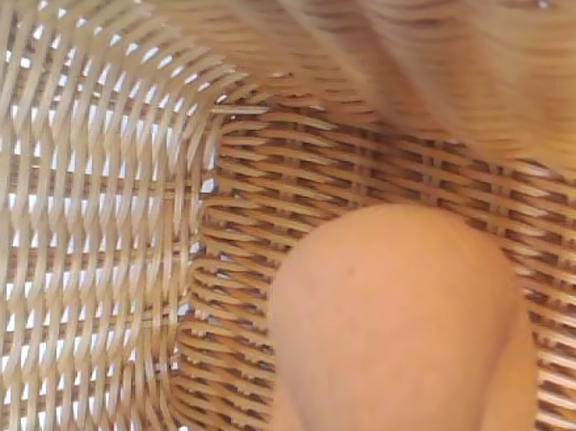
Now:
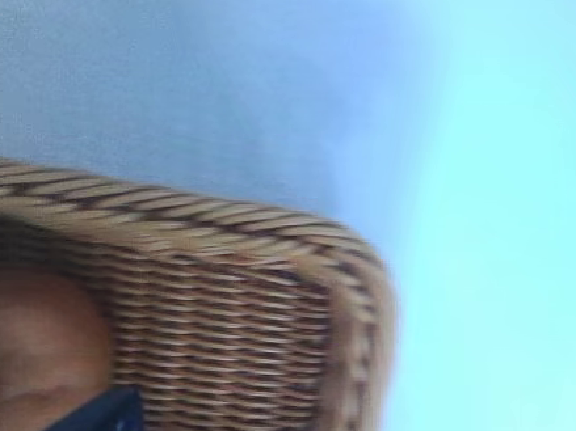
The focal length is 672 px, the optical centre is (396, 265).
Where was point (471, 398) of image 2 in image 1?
out of view
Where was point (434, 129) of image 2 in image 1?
out of view
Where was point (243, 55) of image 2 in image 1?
out of view
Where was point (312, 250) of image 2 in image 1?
out of view
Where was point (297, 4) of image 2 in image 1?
out of view
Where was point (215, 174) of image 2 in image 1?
out of view
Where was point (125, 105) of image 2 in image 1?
out of view
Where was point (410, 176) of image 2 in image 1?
out of view
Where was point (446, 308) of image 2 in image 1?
out of view
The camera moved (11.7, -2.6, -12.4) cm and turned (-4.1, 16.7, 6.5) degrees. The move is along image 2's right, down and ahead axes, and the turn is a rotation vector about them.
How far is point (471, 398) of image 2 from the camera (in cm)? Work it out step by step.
Same point in image 1: out of view, so can't triangulate
Depth ≈ 30.3 cm
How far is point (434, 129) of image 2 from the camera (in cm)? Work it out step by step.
Same point in image 1: out of view, so can't triangulate
Depth ≈ 28.4 cm
